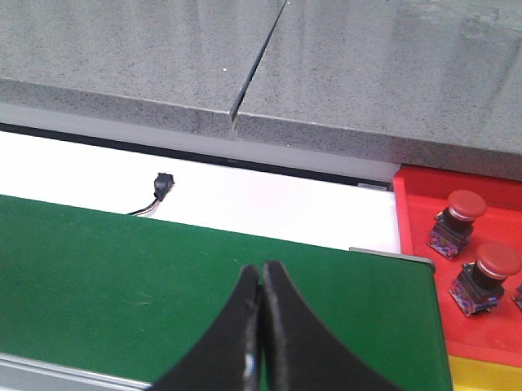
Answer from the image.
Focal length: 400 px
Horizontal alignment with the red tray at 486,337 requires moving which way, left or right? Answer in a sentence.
The red tray at 486,337 lies to the gripper's right.
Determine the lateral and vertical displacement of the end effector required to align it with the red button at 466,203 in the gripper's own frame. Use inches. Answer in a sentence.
To line the gripper up with the red button at 466,203 in its own frame, it should move 8.3 inches to the right and 3.6 inches down.
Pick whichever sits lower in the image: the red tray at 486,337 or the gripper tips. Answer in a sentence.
In the image, the red tray at 486,337 appears lower than the gripper tips.
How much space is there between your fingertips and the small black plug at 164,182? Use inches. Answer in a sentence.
The small black plug at 164,182 is located 16.5 inches from the end effector's fingertips.
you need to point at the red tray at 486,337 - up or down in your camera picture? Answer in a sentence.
In the camera picture, the vertical way to aim at the red tray at 486,337 is down.
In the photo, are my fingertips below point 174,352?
No.
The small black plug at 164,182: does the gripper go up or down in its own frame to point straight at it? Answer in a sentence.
In the gripper's own frame, pointing straight at the small black plug at 164,182 requires the gripper to move down.
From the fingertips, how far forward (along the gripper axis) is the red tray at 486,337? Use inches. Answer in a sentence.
Looking down the gripper's axis, the fingertips are behind the red tray at 486,337 by 8.5 inches.
